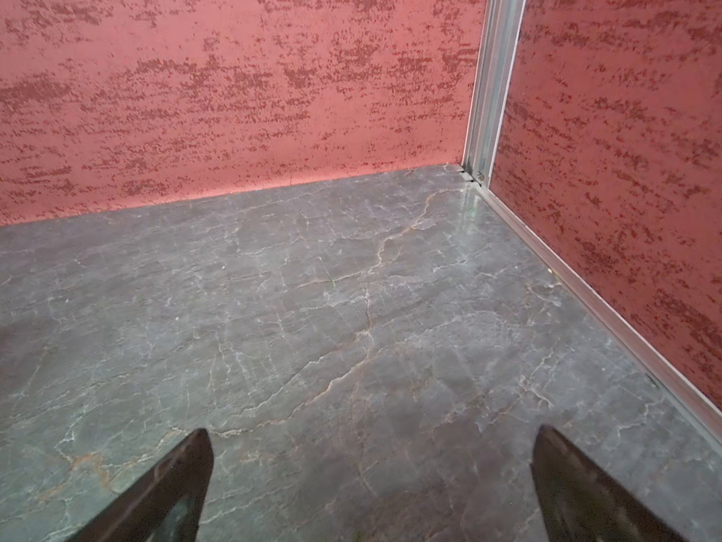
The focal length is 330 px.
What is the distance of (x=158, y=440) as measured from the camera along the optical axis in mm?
202

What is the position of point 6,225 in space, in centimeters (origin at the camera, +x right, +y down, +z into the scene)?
(-41.2, -5.0, 38.7)

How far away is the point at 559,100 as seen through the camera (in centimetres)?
33.8

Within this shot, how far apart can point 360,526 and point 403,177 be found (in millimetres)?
355

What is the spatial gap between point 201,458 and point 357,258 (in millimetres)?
234

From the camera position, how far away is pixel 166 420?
0.210 meters

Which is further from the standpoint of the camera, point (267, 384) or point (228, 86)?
point (228, 86)

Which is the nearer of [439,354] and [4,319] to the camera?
[439,354]

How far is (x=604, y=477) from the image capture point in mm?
73

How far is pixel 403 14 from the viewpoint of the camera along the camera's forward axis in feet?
1.210

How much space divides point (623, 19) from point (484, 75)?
169 millimetres

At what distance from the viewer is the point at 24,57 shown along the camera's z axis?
32.5 cm

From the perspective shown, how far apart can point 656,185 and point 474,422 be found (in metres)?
0.237

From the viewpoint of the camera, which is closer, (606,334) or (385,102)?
(606,334)

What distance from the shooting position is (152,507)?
0.241 feet

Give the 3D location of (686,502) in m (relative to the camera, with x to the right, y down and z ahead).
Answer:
(0.164, 0.109, 0.165)

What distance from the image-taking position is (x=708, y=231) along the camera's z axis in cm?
23.1
